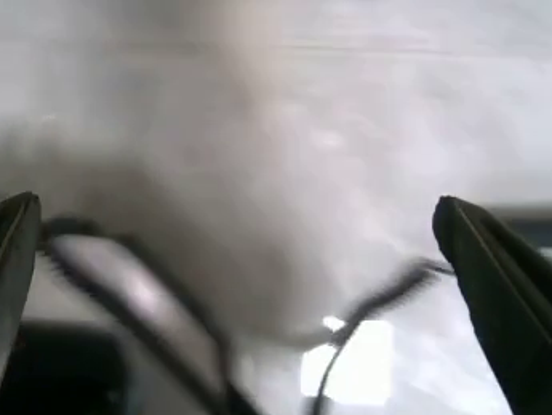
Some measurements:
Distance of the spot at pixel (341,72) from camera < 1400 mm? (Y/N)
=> Y
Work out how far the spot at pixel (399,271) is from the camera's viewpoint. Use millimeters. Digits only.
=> 733
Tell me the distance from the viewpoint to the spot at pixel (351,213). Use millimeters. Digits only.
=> 731
